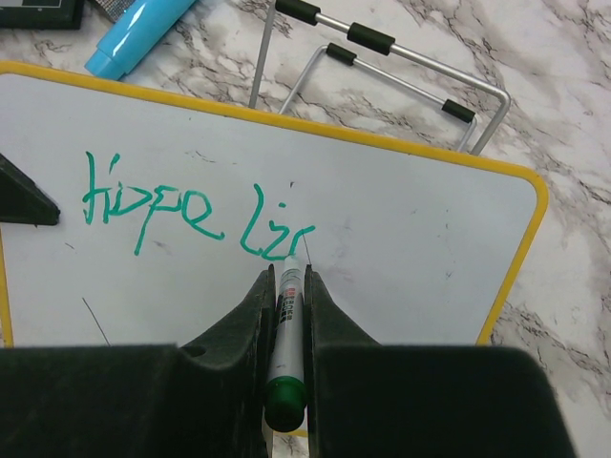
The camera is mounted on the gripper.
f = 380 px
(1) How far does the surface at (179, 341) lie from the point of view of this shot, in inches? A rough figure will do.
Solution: 9 in
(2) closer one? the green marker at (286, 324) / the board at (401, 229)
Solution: the green marker
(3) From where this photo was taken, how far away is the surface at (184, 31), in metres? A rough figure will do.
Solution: 0.35 m
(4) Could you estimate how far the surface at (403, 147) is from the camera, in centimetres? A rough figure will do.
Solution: 19 cm
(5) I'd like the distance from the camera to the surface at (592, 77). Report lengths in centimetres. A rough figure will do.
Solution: 32 cm
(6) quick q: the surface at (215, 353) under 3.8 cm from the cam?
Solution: no
